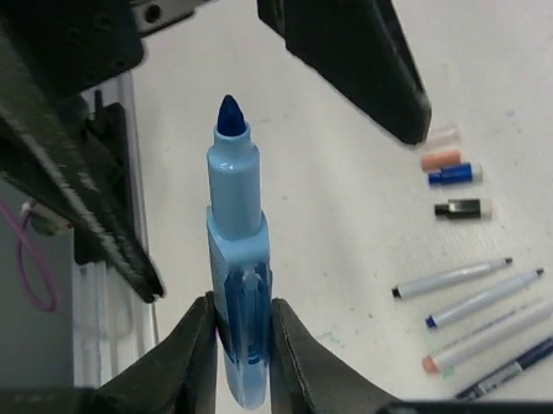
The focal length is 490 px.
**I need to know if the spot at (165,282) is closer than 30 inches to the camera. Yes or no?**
yes

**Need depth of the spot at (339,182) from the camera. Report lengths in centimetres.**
about 43.7 centimetres

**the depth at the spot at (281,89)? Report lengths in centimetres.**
about 50.7 centimetres

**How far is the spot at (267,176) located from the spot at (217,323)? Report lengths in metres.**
about 0.358 metres

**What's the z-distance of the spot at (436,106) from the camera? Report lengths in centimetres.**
about 43.7 centimetres

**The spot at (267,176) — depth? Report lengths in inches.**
about 18.3 inches

